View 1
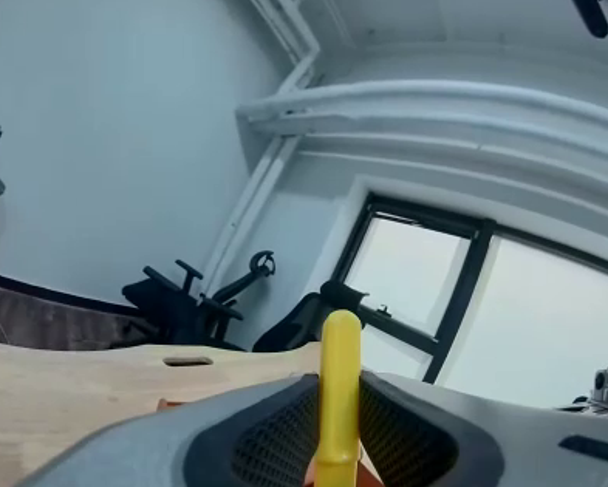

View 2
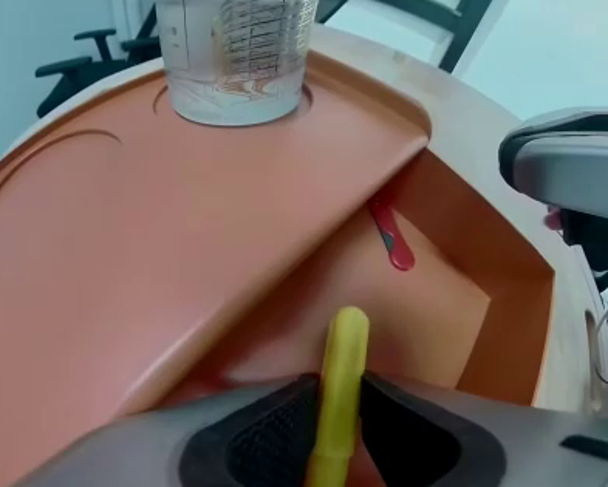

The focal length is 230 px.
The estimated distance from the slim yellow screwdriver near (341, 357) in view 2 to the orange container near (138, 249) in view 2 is 0.09 m.
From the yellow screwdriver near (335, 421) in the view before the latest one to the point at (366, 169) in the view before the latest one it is 1.72 m.
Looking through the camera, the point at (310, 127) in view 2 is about 0.10 m away.
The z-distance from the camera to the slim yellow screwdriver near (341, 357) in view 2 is 0.10 m.
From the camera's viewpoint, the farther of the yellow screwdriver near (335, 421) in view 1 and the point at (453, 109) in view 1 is the point at (453, 109) in view 1.
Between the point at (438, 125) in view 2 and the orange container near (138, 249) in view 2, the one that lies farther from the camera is the point at (438, 125) in view 2.
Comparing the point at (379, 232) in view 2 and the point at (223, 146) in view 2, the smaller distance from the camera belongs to the point at (223, 146) in view 2.
